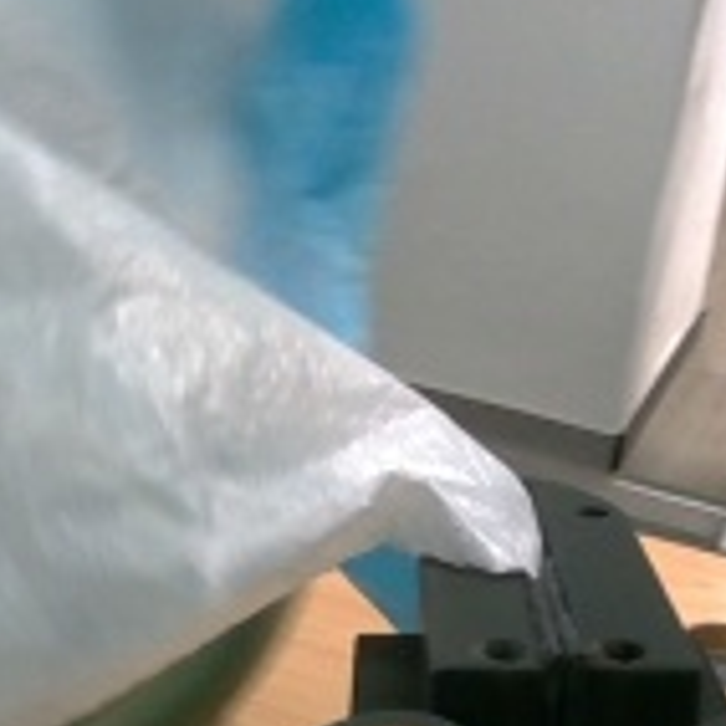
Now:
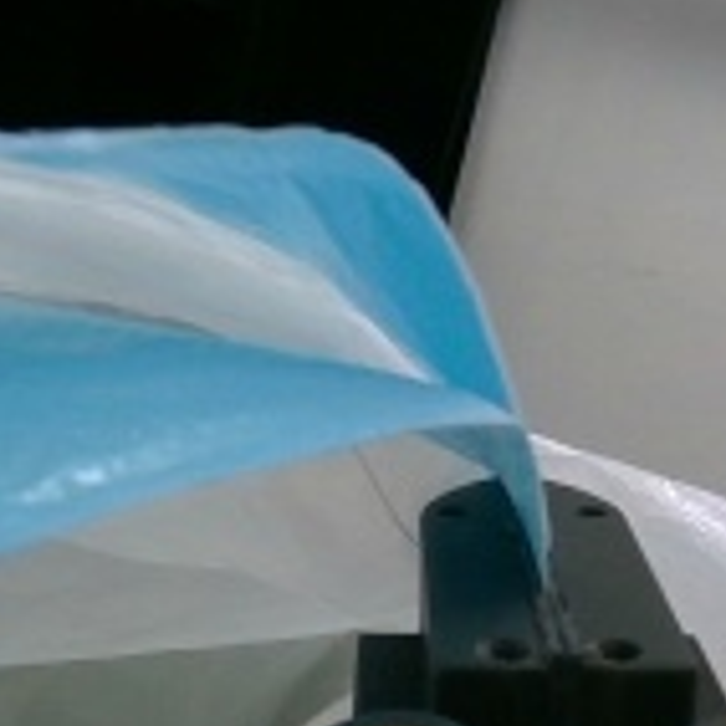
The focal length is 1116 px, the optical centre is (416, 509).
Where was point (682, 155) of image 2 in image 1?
out of view
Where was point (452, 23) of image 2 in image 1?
out of view
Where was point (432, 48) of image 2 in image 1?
out of view
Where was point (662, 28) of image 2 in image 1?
out of view
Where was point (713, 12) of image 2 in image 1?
out of view
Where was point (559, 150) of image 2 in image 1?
out of view
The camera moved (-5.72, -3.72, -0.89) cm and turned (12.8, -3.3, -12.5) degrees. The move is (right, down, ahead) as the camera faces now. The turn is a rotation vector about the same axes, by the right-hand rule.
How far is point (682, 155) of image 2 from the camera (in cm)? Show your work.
Same point in image 1: out of view, so can't triangulate
Estimated depth ≈ 175.3 cm
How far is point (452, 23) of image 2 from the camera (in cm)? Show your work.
Same point in image 1: out of view, so can't triangulate
Estimated depth ≈ 150.2 cm
